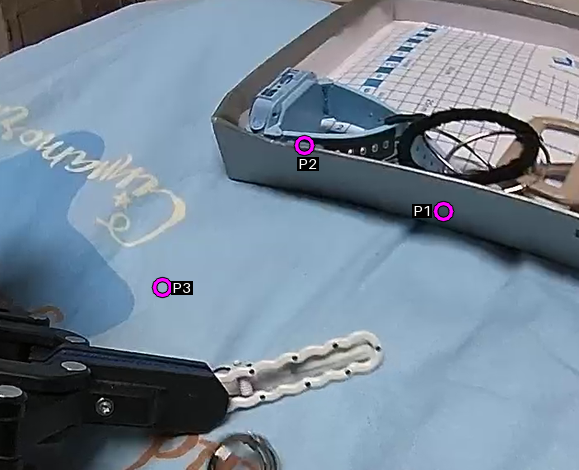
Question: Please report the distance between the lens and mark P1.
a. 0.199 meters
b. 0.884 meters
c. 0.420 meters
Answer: a.

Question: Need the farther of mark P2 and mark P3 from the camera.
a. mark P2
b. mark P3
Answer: a.

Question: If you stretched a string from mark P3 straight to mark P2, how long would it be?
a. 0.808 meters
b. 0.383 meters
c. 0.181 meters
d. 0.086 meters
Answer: d.

